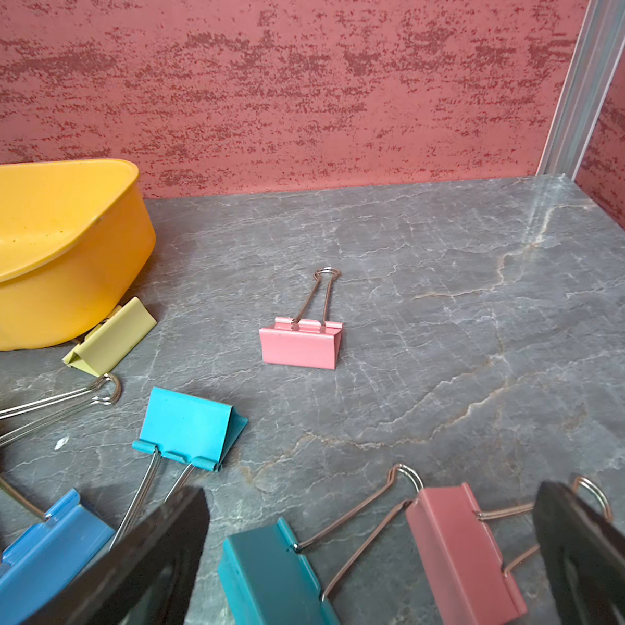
The separation between the fingertips and the blue clip at column 34, row 556 measures 15.7 centimeters.
The separation between the fingertips and the turquoise clip at column 188, row 425 measures 13.9 centimeters.
The separation between the fingertips and the dark teal clip at column 266, row 579 measures 8.3 centimeters.
The separation between the fingertips and the lone pink clip at column 301, row 347 measures 14.4 centimeters.
